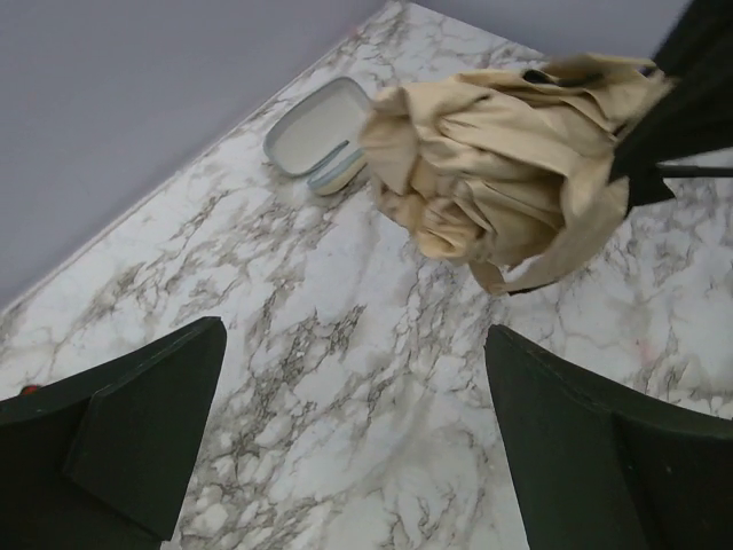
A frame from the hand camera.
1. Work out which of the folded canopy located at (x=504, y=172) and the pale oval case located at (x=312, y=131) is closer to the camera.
the folded canopy
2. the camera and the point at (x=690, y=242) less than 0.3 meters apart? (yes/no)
no
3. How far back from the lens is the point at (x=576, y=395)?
0.086 meters
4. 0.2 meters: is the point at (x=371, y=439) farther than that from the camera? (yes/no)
yes
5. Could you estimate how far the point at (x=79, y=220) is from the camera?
0.548 meters
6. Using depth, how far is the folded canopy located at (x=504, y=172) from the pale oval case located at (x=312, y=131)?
0.491 meters
